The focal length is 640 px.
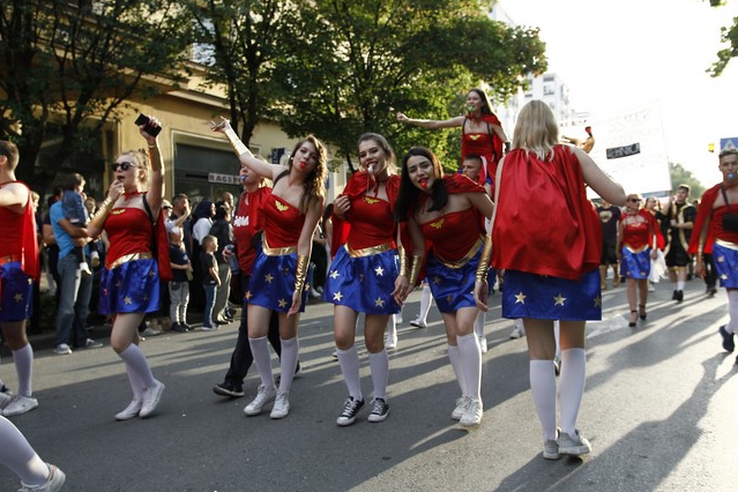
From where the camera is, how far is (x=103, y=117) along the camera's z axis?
11.8 m

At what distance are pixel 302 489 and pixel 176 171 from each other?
1756 cm

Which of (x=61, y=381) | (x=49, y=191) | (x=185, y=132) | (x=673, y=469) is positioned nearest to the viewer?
(x=673, y=469)

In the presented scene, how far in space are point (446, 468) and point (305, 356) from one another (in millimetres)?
3920

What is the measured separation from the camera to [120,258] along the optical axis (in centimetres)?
497

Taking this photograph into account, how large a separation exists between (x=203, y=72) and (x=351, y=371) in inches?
478

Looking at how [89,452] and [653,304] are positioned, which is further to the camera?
[653,304]

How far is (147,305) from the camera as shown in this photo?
4.91 m

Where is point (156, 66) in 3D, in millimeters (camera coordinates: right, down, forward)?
(-3871, -3271, 11638)

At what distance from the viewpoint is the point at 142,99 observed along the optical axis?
41.8ft

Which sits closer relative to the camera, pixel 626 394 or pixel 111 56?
pixel 626 394

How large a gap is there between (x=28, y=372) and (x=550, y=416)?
14.1 feet

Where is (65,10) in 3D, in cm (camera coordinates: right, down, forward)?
(-519, -401, 1093)

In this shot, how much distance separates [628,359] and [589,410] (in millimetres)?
2253

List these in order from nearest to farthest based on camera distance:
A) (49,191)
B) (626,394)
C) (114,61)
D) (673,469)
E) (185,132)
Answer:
(673,469) → (626,394) → (114,61) → (49,191) → (185,132)

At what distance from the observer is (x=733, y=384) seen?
566 centimetres

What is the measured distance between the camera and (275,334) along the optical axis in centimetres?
617

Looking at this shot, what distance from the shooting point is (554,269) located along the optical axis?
350cm

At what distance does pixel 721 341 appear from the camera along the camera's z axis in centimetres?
792

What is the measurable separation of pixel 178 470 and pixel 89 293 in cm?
564

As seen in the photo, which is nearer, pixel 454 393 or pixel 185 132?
pixel 454 393

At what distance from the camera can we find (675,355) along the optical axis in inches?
277

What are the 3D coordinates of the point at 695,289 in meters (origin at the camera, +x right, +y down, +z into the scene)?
(7.81, 1.04, 15.12)
